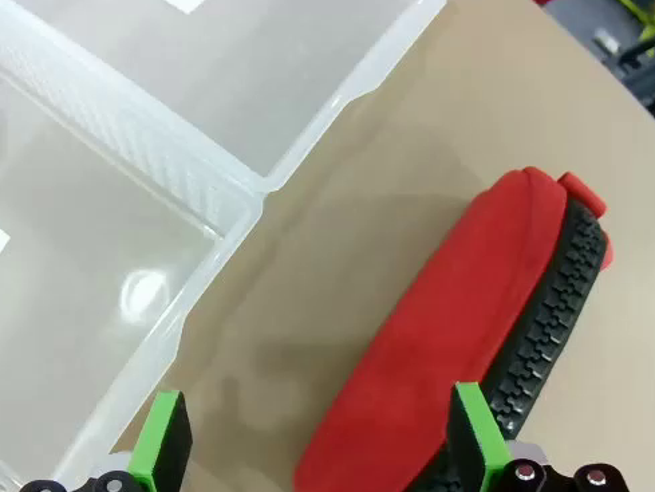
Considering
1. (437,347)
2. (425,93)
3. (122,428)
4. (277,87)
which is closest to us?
(122,428)

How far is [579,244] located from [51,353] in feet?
0.873

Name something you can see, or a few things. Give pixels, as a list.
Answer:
- red zip pouch [445,373]

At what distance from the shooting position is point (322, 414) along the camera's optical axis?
252 mm

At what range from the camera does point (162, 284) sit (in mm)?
247

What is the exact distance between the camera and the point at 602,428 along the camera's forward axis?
0.285 meters

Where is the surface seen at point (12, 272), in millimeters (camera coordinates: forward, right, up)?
(231, -174, -14)

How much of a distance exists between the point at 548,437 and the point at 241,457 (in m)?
0.193

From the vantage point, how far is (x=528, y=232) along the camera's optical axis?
0.671 ft

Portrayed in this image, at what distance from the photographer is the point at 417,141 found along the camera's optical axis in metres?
0.291

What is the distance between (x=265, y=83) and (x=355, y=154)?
6.8cm

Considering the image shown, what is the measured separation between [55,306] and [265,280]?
4.62 inches

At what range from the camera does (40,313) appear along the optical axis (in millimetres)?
231

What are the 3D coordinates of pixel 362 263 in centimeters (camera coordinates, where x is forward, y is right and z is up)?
(27.1, 1.9, -1.0)

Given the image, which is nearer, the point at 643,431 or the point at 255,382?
the point at 255,382

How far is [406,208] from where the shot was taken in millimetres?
281

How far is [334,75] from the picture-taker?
11.20 inches

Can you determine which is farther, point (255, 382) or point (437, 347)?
point (255, 382)
